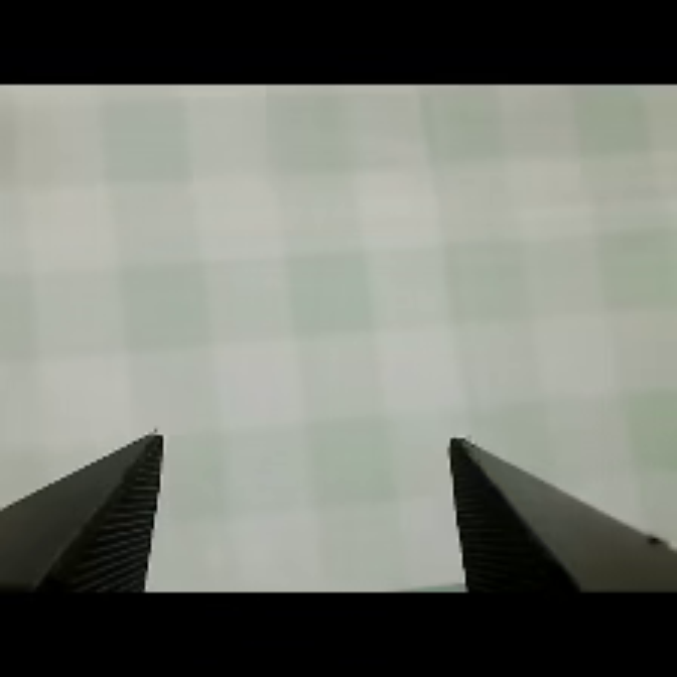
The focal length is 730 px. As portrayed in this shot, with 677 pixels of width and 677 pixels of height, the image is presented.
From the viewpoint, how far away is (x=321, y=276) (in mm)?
351

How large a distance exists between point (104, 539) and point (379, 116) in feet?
1.011

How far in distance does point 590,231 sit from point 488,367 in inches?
3.49

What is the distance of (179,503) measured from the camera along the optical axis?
1.092ft

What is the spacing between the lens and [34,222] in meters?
0.341

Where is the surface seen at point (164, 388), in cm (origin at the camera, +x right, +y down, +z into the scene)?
(-7.0, 1.8, 33.9)

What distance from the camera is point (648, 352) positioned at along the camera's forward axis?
1.190ft

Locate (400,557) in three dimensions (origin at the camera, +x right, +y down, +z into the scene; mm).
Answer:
(40, 97, 339)

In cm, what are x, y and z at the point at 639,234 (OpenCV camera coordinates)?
(16.5, -5.9, 36.9)

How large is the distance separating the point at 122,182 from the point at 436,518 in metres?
0.218

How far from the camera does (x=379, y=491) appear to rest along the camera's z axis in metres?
0.342

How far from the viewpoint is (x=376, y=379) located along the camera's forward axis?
34.8 cm

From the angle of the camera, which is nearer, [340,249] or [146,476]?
[146,476]

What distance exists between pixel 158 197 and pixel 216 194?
1.08 inches

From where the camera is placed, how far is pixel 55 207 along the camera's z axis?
0.342 meters

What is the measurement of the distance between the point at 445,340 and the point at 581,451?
0.281 ft

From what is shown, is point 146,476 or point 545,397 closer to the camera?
point 146,476

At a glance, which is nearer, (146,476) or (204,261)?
(146,476)

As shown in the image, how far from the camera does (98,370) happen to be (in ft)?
1.106

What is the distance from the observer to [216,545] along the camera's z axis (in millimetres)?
332

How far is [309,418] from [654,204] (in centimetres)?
20.8
